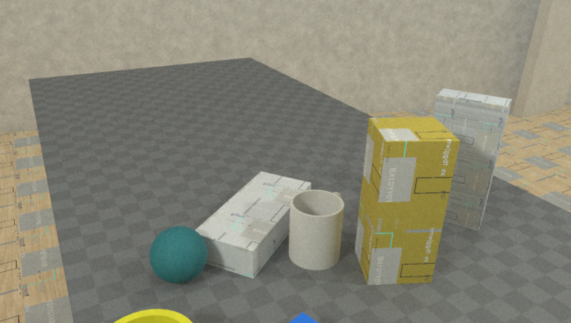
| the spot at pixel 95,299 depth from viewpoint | 513 mm |
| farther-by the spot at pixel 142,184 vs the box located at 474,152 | 146 mm |
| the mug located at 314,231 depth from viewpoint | 543 mm |
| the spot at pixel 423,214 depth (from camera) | 507 mm |
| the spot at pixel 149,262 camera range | 574 mm |
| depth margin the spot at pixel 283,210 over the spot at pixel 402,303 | 95 mm |
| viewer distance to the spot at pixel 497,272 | 572 mm |
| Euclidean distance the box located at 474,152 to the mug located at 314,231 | 250 mm |
